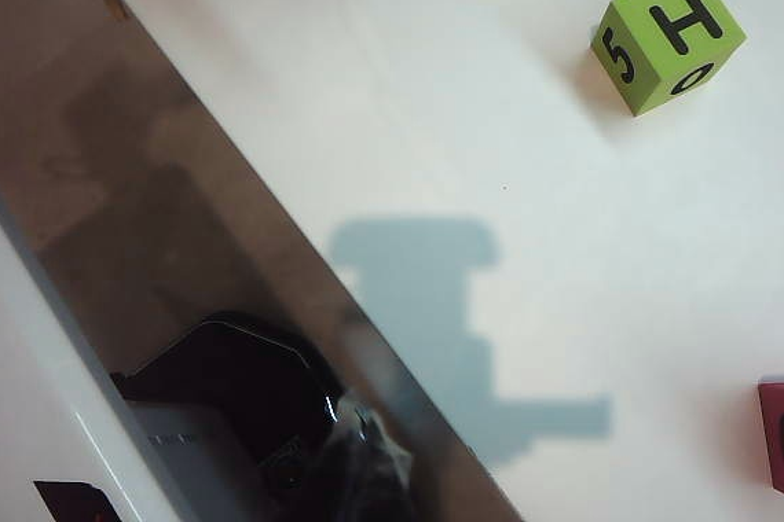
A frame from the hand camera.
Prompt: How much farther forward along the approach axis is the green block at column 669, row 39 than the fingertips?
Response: Approx. 253 millimetres.

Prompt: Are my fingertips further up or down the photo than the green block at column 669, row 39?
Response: Down.

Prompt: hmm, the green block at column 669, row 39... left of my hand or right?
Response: Right.

